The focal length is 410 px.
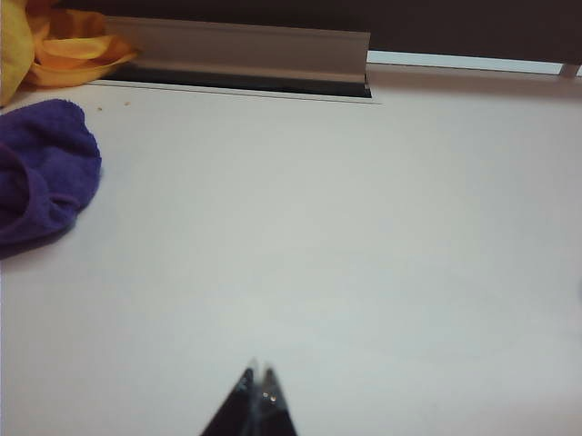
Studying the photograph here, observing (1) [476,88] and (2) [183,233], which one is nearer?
(2) [183,233]

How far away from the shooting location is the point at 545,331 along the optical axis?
9.97 inches

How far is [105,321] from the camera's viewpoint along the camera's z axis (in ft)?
0.790

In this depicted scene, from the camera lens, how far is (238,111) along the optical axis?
47.8 centimetres

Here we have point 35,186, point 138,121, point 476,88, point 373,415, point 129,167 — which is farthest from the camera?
point 476,88

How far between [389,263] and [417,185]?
112mm

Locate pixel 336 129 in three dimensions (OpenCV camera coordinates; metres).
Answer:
(0.041, -0.099, 0.454)

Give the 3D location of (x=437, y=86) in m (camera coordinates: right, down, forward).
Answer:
(0.192, -0.183, 0.573)

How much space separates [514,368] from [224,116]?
369 mm

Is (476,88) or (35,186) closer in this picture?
(35,186)

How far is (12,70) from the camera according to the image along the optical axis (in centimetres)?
44.2

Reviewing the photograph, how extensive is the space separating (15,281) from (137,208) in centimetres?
9.5

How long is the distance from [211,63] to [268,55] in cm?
8.3

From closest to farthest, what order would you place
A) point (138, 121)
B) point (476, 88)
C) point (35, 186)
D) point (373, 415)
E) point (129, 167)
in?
point (373, 415), point (35, 186), point (129, 167), point (138, 121), point (476, 88)

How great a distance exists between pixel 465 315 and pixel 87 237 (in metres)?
0.261

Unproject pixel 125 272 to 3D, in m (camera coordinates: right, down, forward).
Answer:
(-0.114, 0.035, 0.271)

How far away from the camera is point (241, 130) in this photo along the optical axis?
441 millimetres

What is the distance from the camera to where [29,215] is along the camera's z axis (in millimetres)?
263

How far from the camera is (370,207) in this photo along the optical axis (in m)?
0.343

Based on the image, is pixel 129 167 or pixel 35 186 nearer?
pixel 35 186

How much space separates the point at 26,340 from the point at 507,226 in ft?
1.115

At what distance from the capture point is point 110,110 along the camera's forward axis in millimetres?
461

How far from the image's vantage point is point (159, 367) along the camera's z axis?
22.0 centimetres
